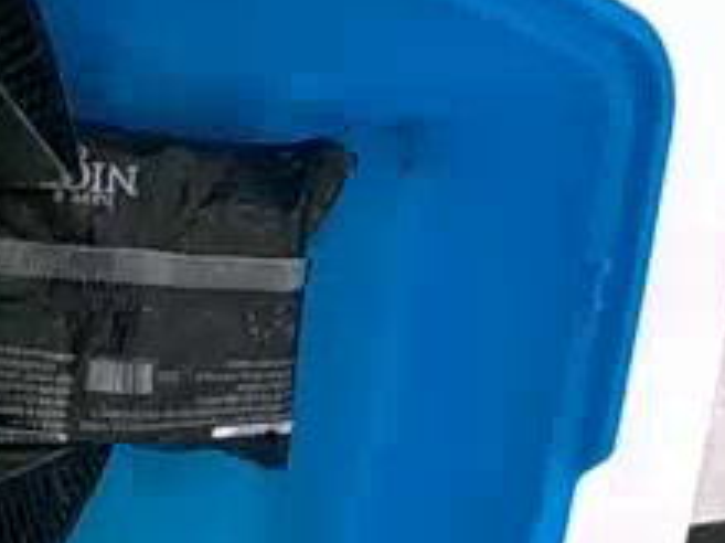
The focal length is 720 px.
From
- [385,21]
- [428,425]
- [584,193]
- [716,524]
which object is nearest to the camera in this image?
[385,21]

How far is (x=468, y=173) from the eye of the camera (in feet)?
0.72

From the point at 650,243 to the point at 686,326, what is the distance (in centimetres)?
16.5

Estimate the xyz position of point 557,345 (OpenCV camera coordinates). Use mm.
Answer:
(53, 20, 197)

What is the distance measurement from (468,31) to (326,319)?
107mm

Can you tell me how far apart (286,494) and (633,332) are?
4.74 inches

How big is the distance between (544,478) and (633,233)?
70 mm

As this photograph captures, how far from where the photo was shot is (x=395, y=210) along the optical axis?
0.24 metres

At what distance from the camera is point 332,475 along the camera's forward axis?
0.24 meters

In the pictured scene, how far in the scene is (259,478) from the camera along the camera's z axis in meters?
0.23

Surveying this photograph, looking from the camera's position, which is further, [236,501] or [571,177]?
[236,501]

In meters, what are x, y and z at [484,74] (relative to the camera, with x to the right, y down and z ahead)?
(0.034, -0.054, 0.196)

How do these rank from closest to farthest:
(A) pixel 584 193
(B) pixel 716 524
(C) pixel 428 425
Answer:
(A) pixel 584 193
(C) pixel 428 425
(B) pixel 716 524

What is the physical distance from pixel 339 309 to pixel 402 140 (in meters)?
0.06

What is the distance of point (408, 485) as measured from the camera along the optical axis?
228 mm

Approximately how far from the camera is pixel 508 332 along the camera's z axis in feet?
0.68

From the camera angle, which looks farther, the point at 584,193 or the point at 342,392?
the point at 342,392

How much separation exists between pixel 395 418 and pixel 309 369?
3.3cm

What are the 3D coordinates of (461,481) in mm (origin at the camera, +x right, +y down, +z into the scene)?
(29, 63, 214)

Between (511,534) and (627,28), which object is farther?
(511,534)

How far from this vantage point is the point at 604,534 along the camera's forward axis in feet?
1.06

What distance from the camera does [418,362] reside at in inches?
9.02

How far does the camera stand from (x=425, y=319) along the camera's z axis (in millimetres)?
229
